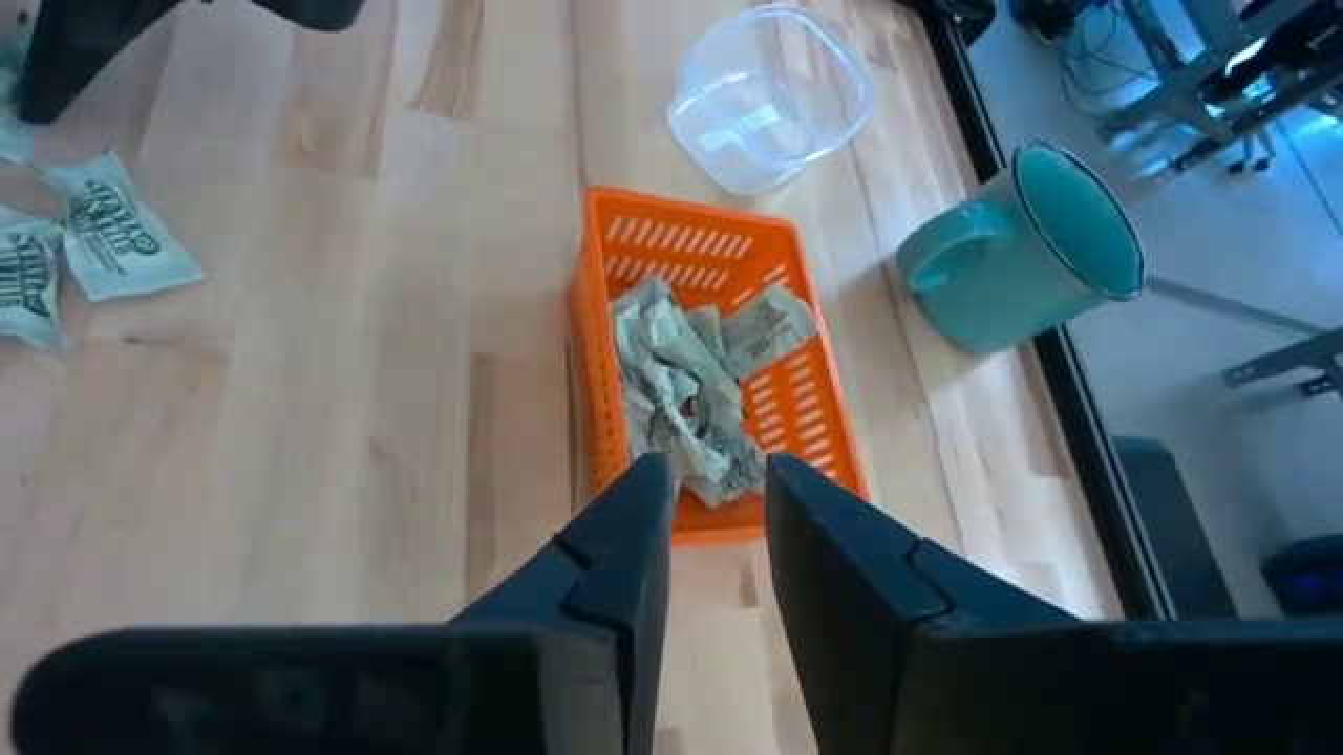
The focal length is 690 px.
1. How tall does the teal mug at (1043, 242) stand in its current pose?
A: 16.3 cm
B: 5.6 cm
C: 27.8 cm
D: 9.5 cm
D
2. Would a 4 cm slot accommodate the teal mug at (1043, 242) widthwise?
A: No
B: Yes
A
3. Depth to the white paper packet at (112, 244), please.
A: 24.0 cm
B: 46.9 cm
A
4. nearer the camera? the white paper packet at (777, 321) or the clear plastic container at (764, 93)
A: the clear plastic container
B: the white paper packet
B
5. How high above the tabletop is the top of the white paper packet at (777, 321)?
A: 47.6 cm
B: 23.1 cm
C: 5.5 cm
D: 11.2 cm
C
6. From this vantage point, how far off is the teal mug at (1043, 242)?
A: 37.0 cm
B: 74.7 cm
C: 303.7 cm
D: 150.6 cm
A
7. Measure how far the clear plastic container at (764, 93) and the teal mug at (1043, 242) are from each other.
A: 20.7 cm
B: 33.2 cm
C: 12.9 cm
A
